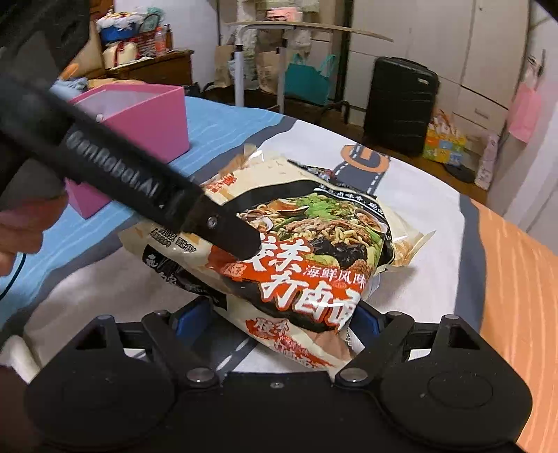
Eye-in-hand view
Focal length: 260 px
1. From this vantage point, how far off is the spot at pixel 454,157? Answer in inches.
50.5
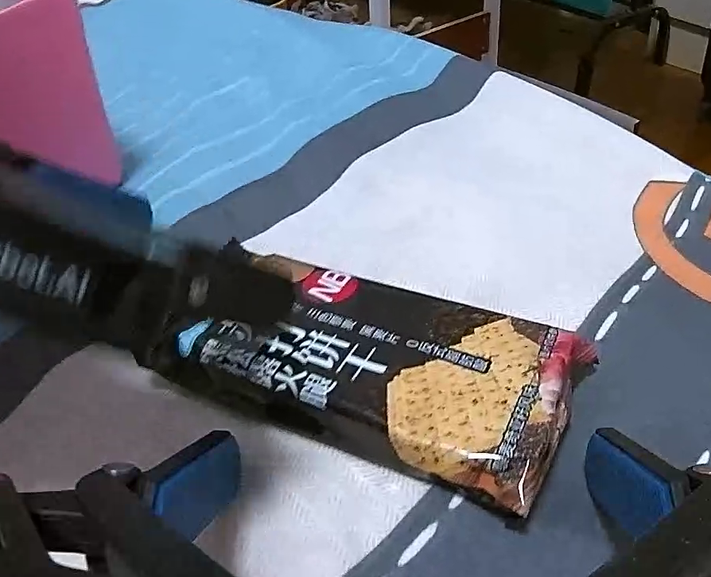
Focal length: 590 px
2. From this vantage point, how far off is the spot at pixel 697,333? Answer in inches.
7.2
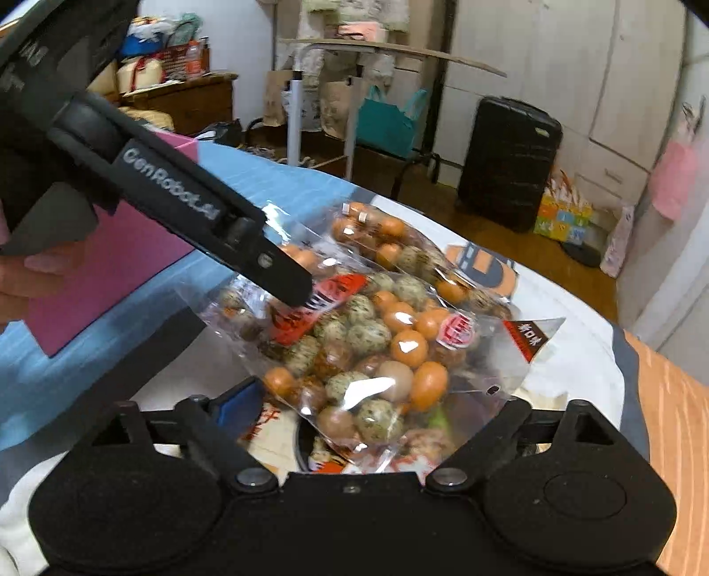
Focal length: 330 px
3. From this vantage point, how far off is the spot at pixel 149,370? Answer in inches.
8.0
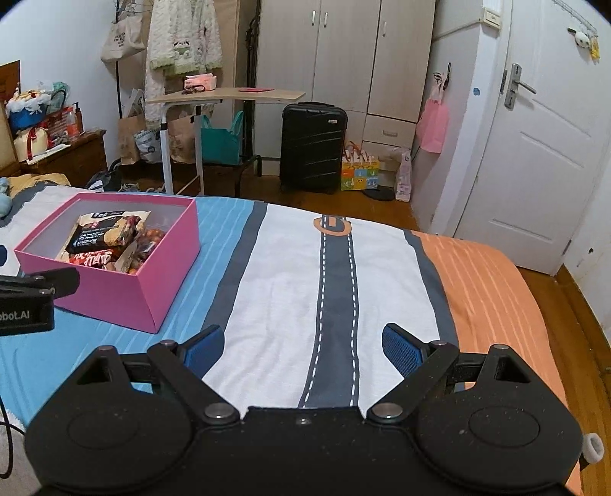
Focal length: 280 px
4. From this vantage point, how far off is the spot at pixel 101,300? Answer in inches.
12.8
